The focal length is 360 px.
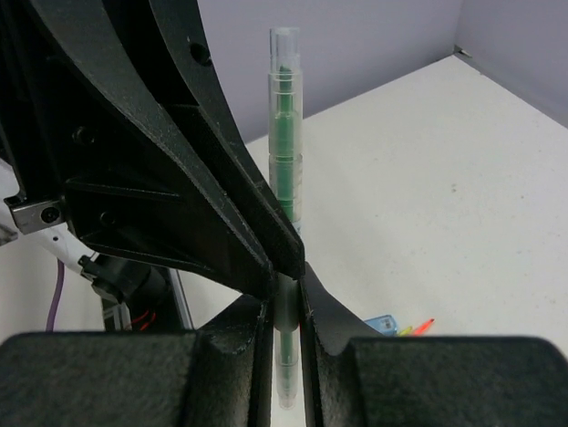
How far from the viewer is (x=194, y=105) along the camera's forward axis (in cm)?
11.0

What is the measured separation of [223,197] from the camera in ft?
0.344

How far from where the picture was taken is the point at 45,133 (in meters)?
0.110

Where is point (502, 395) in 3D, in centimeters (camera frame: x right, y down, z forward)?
(1.9, 1.6, 3.0)

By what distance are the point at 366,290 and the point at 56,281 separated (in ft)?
1.664

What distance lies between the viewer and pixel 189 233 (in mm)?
115

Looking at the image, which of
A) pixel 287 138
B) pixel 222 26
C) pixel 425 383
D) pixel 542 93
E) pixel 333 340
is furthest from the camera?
pixel 542 93

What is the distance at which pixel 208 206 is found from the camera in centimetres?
10.2

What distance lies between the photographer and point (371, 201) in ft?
1.932

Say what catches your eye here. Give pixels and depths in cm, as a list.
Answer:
- green pen (284,159): 10.1 cm

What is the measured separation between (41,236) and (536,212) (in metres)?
0.659

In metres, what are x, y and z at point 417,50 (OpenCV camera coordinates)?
(0.297, -0.363, 0.794)

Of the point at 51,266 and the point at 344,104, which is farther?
the point at 344,104

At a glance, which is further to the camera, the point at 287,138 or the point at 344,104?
the point at 344,104

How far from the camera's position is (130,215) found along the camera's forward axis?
0.419ft

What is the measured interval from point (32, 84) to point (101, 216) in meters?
0.046

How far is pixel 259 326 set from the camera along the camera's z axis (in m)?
0.085

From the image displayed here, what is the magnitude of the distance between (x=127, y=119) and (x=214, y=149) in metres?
0.026
